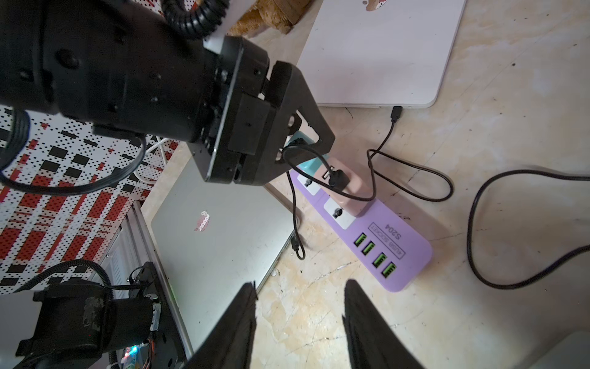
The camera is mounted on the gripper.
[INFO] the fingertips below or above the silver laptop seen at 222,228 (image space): below
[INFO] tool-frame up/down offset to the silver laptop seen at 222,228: 112 millimeters down
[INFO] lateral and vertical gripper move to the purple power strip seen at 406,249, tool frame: 87 millimeters right, then 30 millimeters down
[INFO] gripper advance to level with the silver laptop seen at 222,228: 188 millimeters
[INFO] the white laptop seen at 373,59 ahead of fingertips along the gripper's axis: 234 millimeters
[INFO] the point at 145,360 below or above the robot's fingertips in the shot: below
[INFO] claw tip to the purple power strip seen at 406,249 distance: 111 millimeters
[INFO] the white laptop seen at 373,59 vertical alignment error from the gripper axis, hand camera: 100 millimeters up
